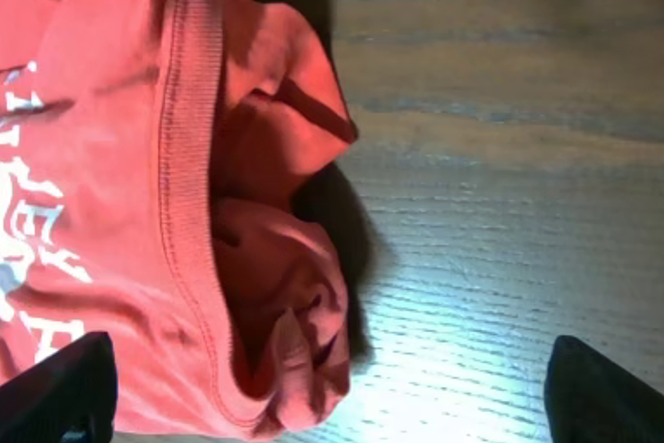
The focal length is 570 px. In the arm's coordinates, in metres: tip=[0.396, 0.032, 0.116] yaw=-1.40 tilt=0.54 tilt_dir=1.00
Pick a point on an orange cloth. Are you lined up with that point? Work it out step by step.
Orange cloth: at (134, 134)
Spot straight below the gripper: (469, 245)
Offset right in the picture ≈ -0.087 m
Offset up in the picture ≈ 0.041 m
Picture right, in the arm's axes = (cos(yaw), sin(yaw)) = (cos(-1.40), sin(-1.40)) = (0.170, -0.985)
Picture up, in the arm's axes = (-sin(yaw), cos(yaw)) = (0.985, 0.170)
Move = offset right · picture right + offset up · picture up = -0.087 · (0.170, -0.985) + 0.041 · (0.985, 0.170) = (0.026, 0.093) m
New position = tip + move = (0.396, 0.032) + (0.026, 0.093) = (0.422, 0.125) m
Length of the move = √(0.026² + 0.093²) = 0.097 m
Lined up (within 0.02 m)? 0.097 ≥ 0.02, so no
